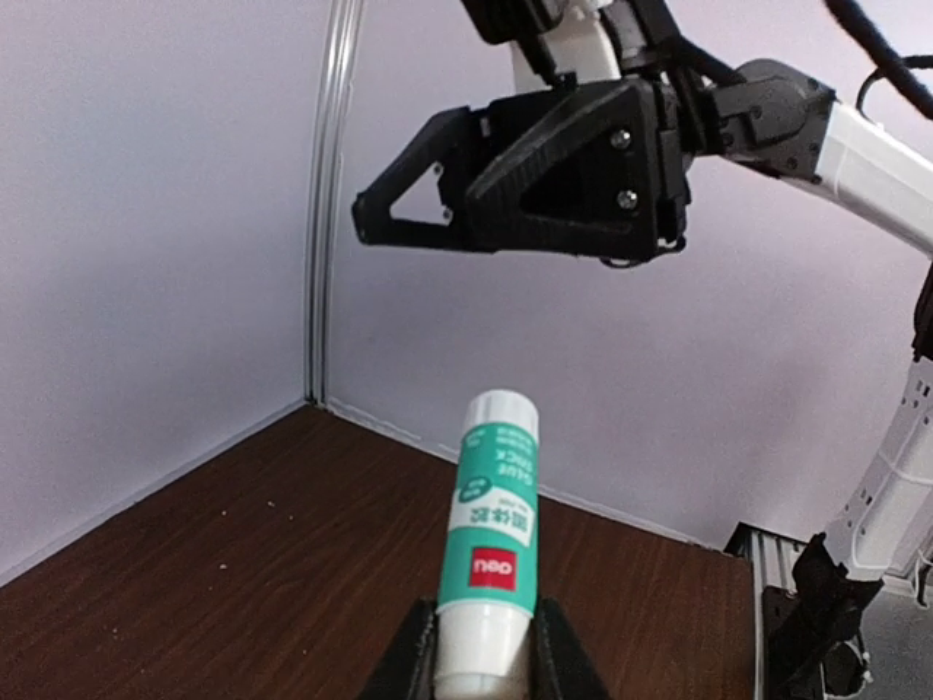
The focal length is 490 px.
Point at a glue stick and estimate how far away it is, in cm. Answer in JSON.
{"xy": [487, 597], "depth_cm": 8.1}
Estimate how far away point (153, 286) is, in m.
0.483
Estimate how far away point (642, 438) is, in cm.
62.3
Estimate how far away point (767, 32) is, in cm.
40.3
